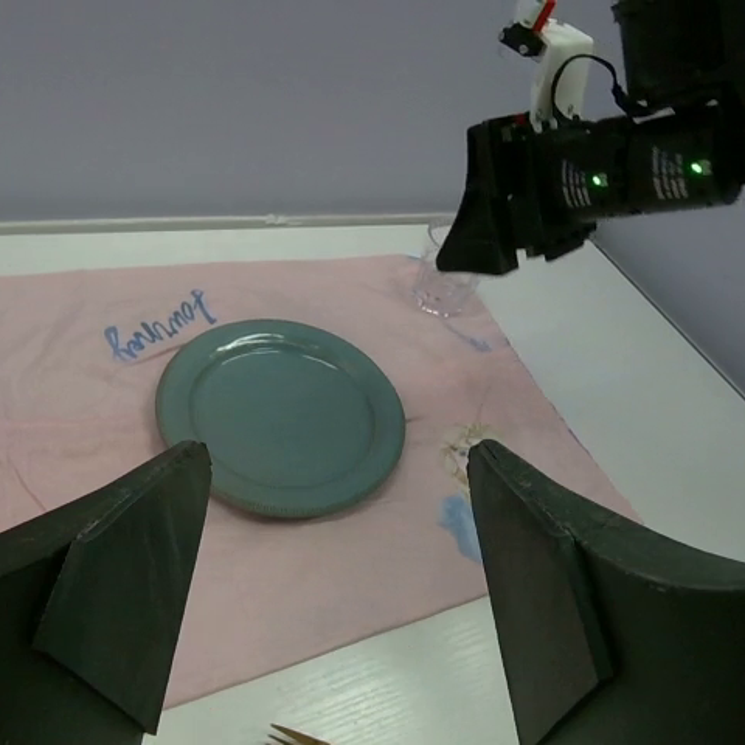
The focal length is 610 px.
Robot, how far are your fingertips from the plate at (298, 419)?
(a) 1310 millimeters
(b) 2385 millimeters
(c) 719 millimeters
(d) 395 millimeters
(d) 395 millimeters
